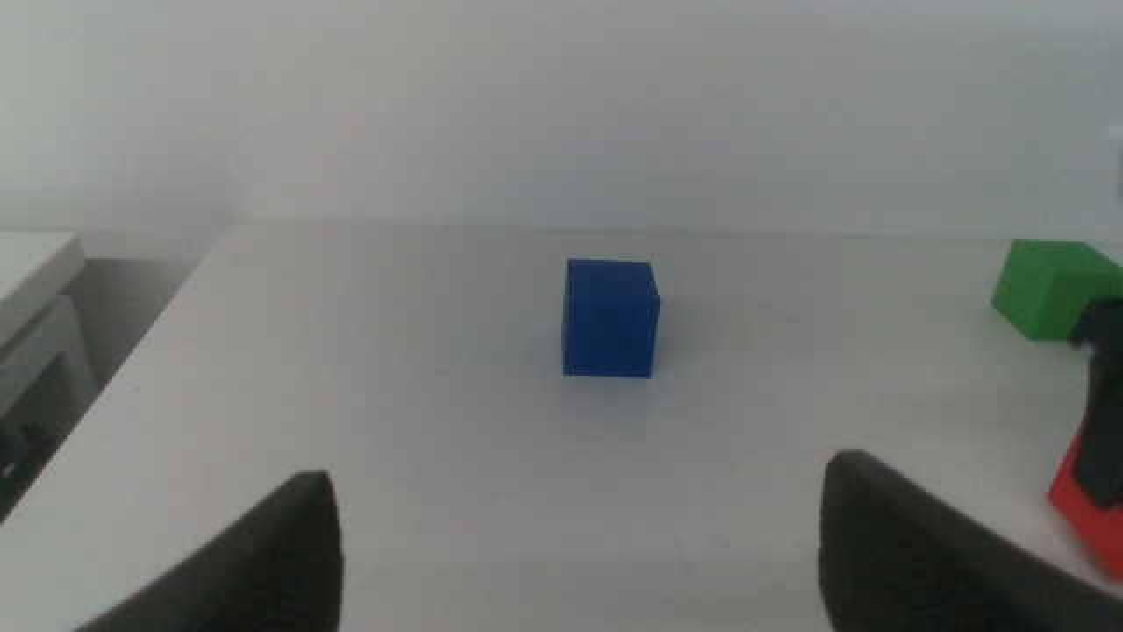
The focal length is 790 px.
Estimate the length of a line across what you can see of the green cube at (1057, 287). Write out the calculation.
True size ≈ 7.0 cm
Edges: (1055, 340), (1059, 240)
Size in pixels = sqrt((1059 - 1055)^2 + (340 - 240)^2) = 100 px
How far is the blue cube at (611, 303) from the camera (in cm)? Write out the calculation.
True size ≈ 6.8 cm
Edges: (608, 376), (613, 262)
Size in pixels = sqrt((613 - 608)^2 + (376 - 262)^2) = 114 px
Depth = focal length * true size / size in pixels = 790 * 6.8 / 114 = 47.1 cm
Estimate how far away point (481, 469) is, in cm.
38.8
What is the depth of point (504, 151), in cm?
62.1
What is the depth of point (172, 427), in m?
0.409
